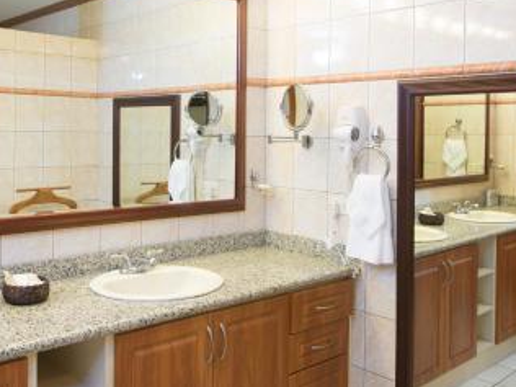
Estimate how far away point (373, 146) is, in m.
2.380
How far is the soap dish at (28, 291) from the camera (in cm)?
182.4
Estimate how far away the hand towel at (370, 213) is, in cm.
230.7
